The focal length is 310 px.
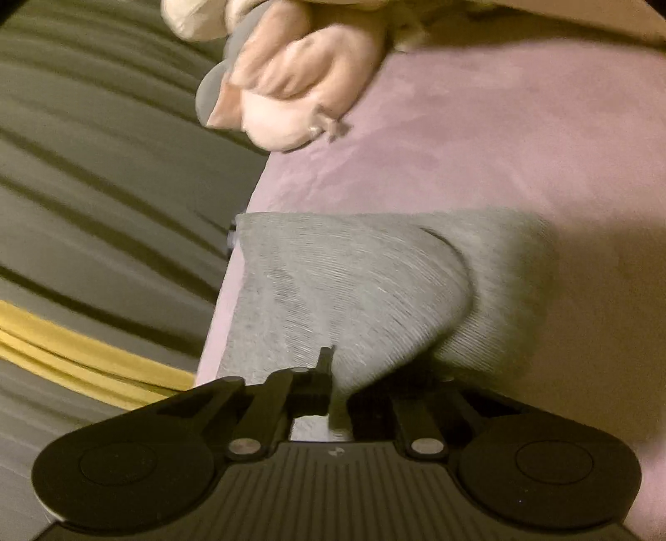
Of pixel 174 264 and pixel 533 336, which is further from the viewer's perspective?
pixel 174 264

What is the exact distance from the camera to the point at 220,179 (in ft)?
3.33

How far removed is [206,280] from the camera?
1.02m

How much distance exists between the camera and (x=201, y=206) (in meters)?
0.99

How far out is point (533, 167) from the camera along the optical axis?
0.12 meters

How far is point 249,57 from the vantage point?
226 mm

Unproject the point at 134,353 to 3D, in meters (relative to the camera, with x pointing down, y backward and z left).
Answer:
(0.239, -0.874, 0.710)

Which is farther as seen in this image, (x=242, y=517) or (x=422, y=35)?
(x=422, y=35)

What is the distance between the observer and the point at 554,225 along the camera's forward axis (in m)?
0.11

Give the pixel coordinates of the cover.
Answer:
(500, 146)

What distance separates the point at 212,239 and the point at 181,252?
0.398ft

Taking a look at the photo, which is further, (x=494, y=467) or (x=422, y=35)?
(x=422, y=35)

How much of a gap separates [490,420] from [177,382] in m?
1.15

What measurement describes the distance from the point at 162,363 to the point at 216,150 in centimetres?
79.2

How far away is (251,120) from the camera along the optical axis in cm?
33.3

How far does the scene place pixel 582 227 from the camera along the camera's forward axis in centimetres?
9.8

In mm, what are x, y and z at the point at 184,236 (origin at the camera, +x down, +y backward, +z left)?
(-165, -969, 543)

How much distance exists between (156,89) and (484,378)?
1313 mm
